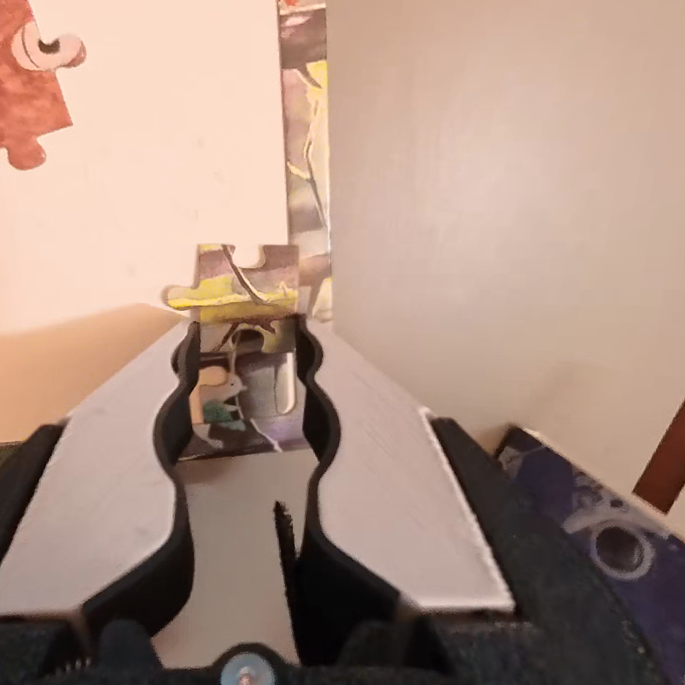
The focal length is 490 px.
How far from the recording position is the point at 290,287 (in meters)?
0.159

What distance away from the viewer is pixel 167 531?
6.7 centimetres

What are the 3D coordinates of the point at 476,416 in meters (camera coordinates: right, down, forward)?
(0.046, 0.028, 0.192)

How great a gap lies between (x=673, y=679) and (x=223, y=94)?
0.640 ft

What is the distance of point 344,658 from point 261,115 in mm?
137

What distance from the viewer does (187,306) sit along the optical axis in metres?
0.152

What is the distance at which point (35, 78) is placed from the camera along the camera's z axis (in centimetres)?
12.5

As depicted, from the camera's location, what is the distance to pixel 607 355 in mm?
196

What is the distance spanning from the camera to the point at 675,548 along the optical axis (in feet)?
0.475

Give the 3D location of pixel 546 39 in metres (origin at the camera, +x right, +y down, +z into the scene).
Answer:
(0.055, -0.086, 0.158)

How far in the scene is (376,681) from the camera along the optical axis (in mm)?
51

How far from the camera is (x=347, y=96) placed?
0.486 ft

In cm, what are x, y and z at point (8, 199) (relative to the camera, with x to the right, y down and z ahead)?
(-10.0, -4.3, 13.1)

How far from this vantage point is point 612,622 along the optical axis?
0.216 ft
